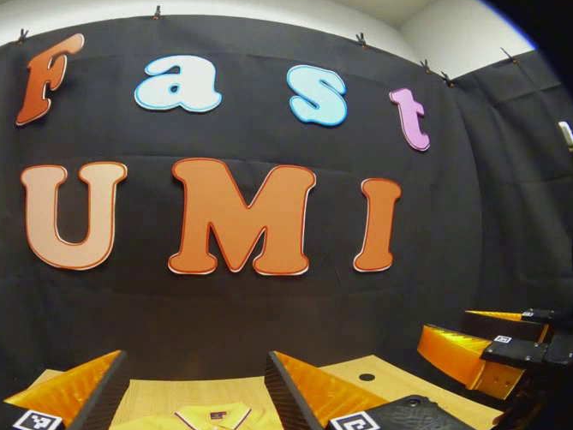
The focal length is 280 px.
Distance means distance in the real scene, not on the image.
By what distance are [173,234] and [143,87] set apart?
483 mm

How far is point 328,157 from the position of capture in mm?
815

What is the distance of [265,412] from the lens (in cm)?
50.7

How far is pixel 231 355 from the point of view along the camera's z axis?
2.233ft

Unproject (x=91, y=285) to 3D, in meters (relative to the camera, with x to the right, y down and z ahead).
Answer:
(-0.484, 0.203, 0.541)

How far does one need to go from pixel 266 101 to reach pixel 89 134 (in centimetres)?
51.3

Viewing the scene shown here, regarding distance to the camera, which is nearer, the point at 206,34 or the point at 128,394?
the point at 128,394

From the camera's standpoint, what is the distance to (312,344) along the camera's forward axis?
78.1cm

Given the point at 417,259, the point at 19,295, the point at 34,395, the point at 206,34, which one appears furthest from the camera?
the point at 417,259

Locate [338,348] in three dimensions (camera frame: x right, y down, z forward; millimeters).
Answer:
(210, 491, 822)

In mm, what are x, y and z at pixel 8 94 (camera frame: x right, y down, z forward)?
(-802, -489, 442)

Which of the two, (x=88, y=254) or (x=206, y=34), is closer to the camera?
(x=88, y=254)

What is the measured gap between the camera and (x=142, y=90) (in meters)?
0.617

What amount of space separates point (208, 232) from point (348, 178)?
46.3cm

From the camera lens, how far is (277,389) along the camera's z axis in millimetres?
119

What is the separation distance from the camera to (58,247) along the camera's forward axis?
510mm

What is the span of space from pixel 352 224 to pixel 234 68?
25.23 inches

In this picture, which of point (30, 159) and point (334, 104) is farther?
point (334, 104)

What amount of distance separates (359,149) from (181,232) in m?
0.628

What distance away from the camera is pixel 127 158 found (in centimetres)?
59.5

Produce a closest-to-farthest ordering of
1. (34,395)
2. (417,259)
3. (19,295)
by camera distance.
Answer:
(34,395) → (19,295) → (417,259)

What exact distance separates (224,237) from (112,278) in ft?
1.037

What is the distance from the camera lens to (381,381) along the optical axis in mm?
682
